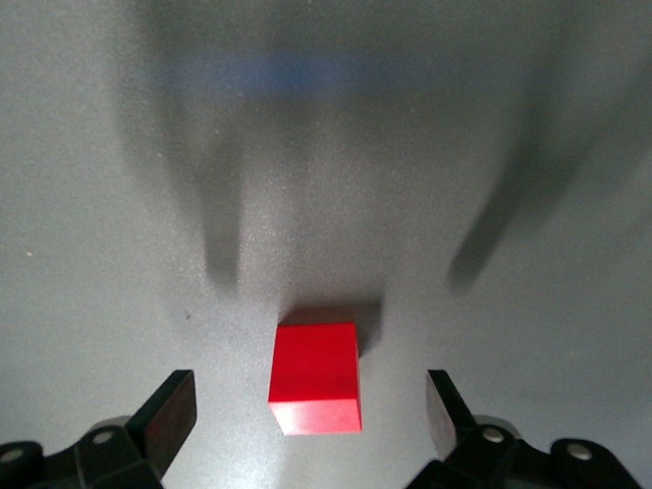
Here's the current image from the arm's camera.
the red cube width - 3.4 centimetres
